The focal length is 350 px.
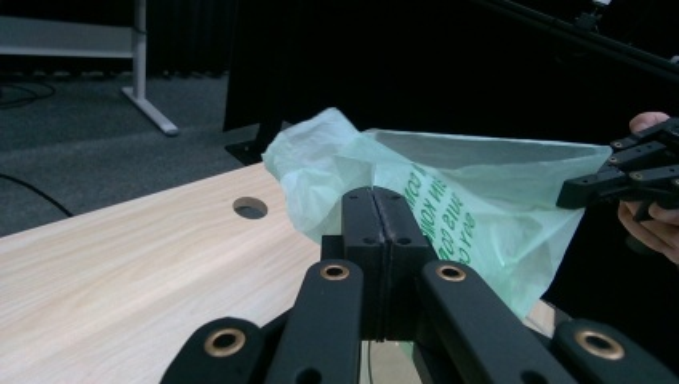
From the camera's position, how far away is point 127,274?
1.164ft

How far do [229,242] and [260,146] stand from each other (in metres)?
1.378

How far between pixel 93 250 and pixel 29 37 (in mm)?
1792

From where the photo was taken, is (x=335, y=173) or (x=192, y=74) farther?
(x=192, y=74)

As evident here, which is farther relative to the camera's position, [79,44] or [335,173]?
[79,44]

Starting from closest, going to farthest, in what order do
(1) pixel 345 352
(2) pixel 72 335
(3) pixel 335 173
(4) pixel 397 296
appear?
(1) pixel 345 352 → (4) pixel 397 296 → (3) pixel 335 173 → (2) pixel 72 335

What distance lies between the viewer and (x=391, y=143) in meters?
0.188

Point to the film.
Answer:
(337,172)

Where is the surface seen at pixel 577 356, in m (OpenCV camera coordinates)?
(0.036, 0.025, 0.052)

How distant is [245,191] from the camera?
525 mm

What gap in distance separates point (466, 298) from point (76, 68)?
2543mm

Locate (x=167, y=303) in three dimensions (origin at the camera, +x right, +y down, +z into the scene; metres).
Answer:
(-0.171, 0.110, 0.344)

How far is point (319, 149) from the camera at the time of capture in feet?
0.581

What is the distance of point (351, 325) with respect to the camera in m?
0.056

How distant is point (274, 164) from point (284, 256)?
29.0cm

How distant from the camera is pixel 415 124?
1.271m

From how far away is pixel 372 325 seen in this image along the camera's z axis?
0.083 metres

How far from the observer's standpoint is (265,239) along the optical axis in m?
0.458
